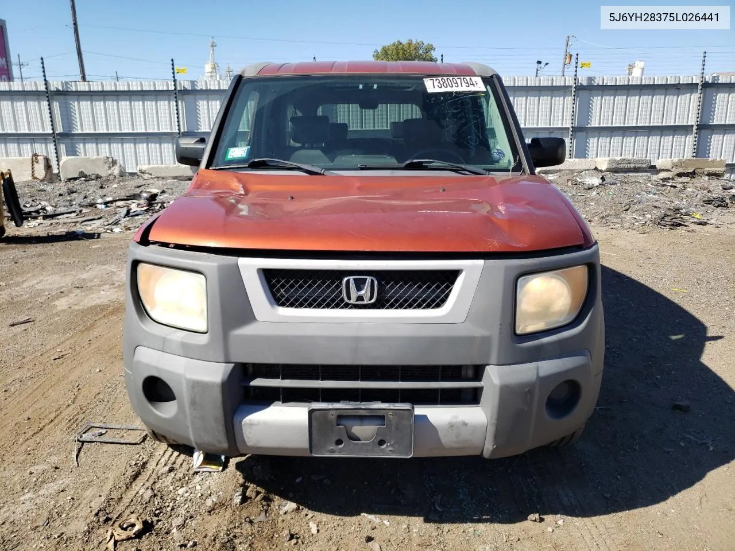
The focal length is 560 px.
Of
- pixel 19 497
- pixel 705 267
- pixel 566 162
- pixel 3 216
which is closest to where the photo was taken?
pixel 19 497

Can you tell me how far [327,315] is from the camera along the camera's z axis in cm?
206

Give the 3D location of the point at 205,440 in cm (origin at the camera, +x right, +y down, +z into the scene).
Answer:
(-62, 63, 216)

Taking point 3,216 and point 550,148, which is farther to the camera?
point 3,216

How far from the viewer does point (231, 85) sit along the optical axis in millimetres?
3547

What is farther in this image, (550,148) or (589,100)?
(589,100)

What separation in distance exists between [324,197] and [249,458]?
1.40m

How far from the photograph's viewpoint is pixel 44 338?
475 cm

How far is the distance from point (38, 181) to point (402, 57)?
22.8 metres

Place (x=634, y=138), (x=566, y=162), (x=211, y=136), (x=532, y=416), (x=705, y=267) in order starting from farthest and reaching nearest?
(x=634, y=138), (x=566, y=162), (x=705, y=267), (x=211, y=136), (x=532, y=416)

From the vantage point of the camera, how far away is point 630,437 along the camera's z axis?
3.16 metres

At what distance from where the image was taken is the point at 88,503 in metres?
2.57

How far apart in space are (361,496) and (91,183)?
13.7 metres

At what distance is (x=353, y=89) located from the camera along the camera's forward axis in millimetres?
3539

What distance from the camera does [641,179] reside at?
13.1m

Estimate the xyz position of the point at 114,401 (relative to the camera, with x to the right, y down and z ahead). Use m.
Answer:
(-1.60, 0.80, 3.55)

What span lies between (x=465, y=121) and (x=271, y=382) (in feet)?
6.94

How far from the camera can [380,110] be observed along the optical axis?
3.49 metres

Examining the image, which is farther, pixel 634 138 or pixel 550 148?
pixel 634 138

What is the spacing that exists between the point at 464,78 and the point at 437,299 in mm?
1978

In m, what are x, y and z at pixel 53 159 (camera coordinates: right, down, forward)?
(-9.48, -3.49, 16.98)

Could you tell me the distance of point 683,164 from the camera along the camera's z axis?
1480 cm

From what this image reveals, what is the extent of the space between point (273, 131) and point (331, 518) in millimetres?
2217
